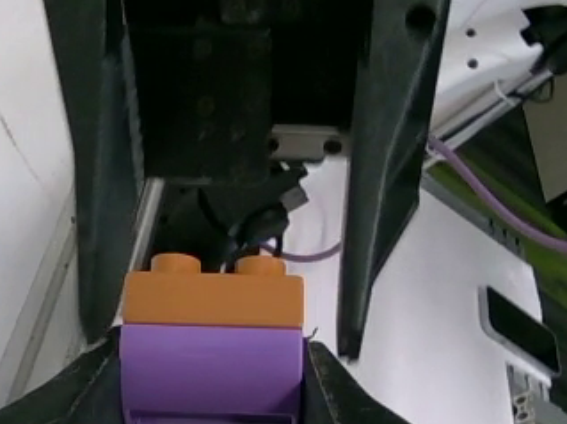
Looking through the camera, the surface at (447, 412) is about 29.4 inches away.
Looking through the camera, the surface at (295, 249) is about 28.5 inches away.
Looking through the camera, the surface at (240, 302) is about 4.8 inches away.
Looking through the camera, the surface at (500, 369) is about 33.8 inches away.
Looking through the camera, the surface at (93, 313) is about 6.2 inches away.
